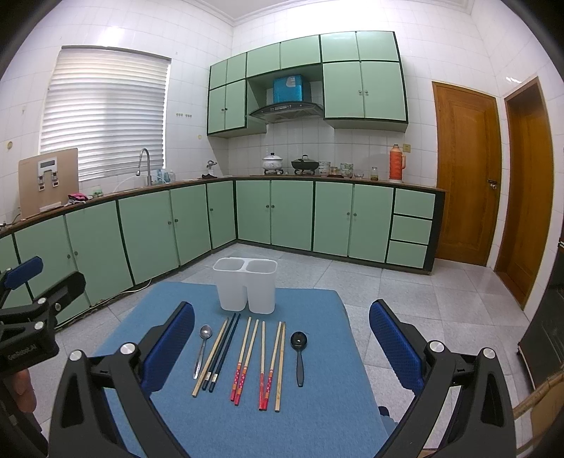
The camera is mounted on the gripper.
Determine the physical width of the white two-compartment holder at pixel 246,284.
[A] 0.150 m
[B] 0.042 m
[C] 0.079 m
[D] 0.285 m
[A]
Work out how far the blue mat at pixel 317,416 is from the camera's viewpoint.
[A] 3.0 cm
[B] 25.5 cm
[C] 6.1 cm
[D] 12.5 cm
[B]
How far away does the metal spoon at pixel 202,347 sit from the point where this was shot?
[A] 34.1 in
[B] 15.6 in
[B]
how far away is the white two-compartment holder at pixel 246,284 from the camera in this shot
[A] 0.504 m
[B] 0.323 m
[A]
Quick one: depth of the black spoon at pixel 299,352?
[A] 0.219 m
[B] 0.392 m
[B]
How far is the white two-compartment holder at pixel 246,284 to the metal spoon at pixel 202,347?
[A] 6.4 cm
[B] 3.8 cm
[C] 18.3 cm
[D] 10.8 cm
[C]
